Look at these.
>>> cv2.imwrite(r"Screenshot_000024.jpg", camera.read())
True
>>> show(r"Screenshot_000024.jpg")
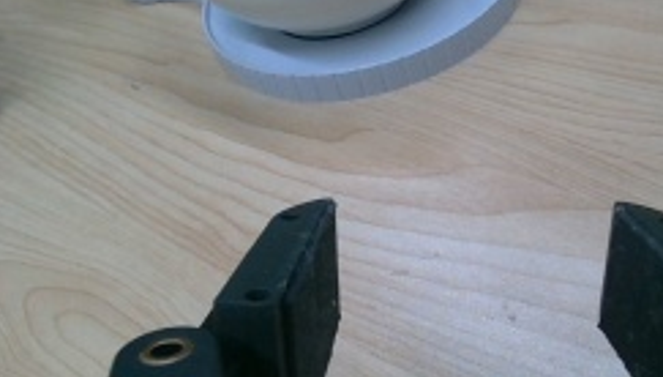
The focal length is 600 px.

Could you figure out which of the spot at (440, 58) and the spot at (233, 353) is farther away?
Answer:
spot at (440, 58)
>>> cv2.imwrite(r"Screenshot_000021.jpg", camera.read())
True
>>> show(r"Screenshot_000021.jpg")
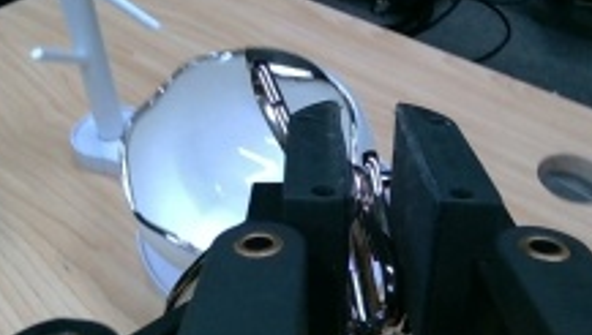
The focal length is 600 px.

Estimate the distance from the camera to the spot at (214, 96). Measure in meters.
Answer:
0.358
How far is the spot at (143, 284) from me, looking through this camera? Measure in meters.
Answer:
0.356
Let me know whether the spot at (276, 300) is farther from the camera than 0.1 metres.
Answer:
no
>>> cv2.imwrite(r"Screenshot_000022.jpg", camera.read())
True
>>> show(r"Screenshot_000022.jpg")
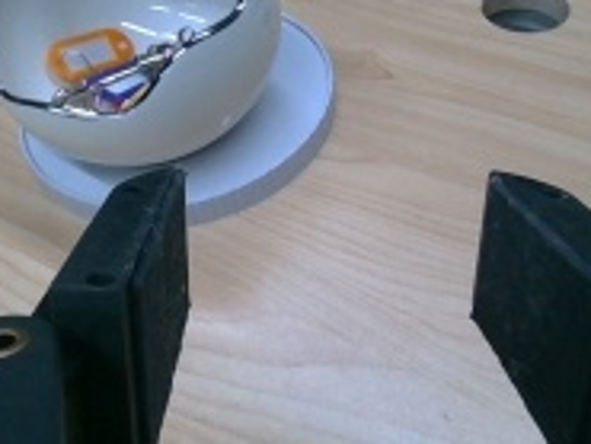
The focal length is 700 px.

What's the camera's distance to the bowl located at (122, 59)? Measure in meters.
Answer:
0.352
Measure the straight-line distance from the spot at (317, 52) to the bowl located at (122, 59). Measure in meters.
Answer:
0.104
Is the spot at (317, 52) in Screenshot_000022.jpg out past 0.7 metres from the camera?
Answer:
no
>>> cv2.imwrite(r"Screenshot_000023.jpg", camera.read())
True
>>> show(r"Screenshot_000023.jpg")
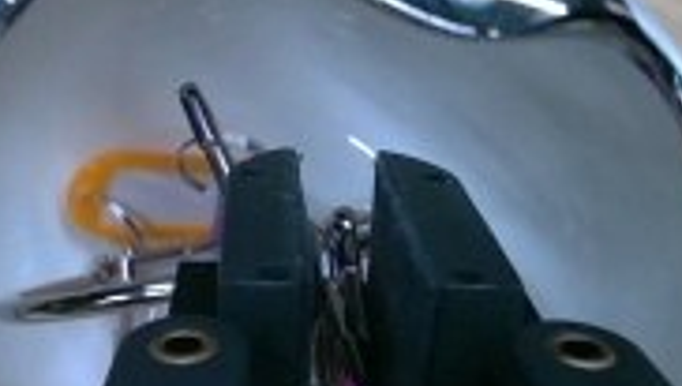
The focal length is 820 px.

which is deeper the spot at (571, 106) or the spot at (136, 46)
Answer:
spot at (136, 46)
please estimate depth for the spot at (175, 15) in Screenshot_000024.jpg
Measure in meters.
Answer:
0.369
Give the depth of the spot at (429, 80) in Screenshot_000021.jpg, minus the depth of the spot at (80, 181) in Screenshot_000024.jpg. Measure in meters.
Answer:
0.204
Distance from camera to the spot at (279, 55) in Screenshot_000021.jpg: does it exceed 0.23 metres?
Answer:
yes
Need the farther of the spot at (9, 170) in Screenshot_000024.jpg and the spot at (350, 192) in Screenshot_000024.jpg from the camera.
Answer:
spot at (9, 170) in Screenshot_000024.jpg
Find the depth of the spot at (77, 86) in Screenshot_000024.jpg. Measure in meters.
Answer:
0.346
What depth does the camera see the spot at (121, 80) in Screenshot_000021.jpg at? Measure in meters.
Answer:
0.508
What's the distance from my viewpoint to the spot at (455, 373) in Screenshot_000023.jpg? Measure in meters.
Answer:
0.081
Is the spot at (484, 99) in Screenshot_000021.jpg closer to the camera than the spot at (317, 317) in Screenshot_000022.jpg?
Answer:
no
